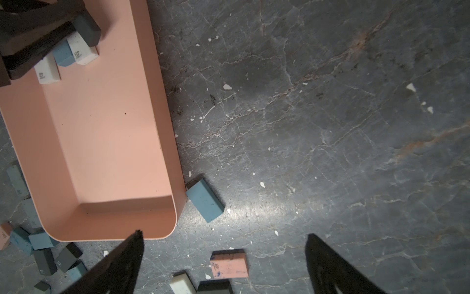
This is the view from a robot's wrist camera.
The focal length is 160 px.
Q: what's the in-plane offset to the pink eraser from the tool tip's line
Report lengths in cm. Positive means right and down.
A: +0.3, +12.1
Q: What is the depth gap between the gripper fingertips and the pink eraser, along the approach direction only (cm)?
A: 5.8
